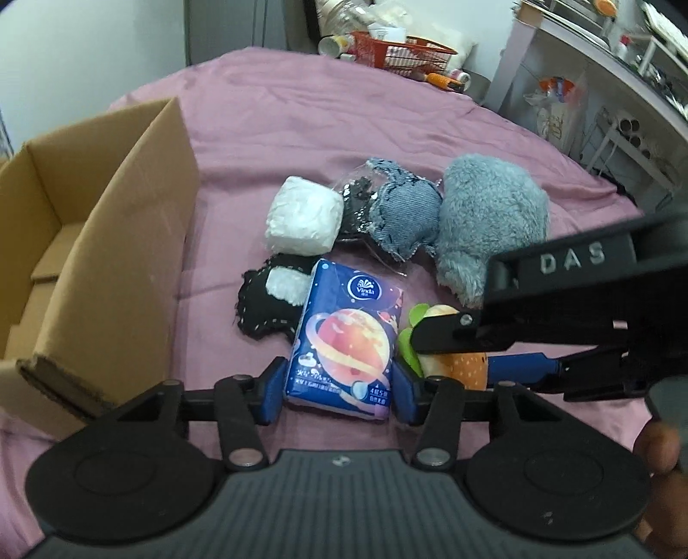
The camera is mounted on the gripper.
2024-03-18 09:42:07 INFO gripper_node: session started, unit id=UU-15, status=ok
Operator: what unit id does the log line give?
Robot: the unit id in the log is UU-15.
Operator: Tell me how far it is between the purple sheet at [301, 121] and the blue tissue pack at [348, 340]. Tell me briefly.
Robot: My estimate is 28.0 centimeters.
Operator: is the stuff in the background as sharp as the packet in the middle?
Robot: no, a bit softer
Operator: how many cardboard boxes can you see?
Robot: one
Operator: Which is nearer to the camera, would you say: the open cardboard box at [129, 258] or the fluffy grey-blue plush at [490, 228]? Tell me briefly.
Robot: The open cardboard box is closer.
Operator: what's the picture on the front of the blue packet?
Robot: a pink planet with a ring
Operator: How far away from the viewer does the spot at [469, 370] sit? Tell me briefly.
Robot: The camera is 12.8 centimeters from the spot at [469, 370].
